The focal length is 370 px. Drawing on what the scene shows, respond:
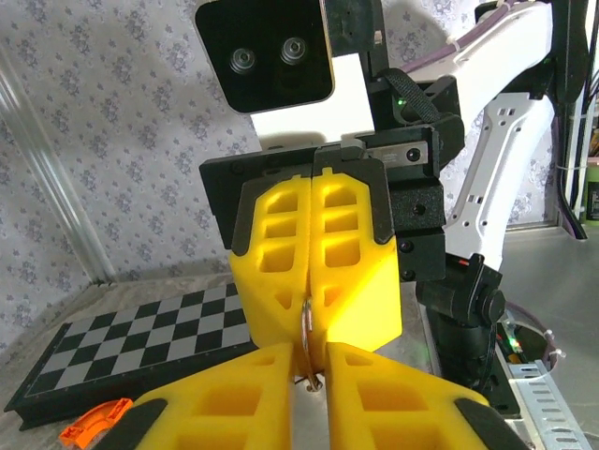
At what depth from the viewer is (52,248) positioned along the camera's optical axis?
797 mm

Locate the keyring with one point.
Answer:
(308, 323)

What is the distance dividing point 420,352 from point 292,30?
46.5cm

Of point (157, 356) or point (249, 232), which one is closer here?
point (249, 232)

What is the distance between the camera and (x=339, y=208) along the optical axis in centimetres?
11.7

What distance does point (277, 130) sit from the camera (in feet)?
0.524

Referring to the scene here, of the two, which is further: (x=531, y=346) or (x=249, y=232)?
(x=531, y=346)

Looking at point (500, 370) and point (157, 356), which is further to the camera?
point (157, 356)

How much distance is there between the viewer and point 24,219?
2.432 feet

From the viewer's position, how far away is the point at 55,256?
80.3 centimetres

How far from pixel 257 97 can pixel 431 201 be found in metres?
0.083

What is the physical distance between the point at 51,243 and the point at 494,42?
2.909 ft

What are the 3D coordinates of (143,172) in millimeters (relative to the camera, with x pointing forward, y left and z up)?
(781, 342, 114)

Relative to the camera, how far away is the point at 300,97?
13.7 centimetres

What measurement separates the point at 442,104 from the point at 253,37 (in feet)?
0.604

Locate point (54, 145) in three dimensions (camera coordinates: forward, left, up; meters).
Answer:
(0.775, 0.532, 0.170)

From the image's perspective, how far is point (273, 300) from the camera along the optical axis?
0.099m

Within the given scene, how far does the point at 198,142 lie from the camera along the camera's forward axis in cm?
73.7
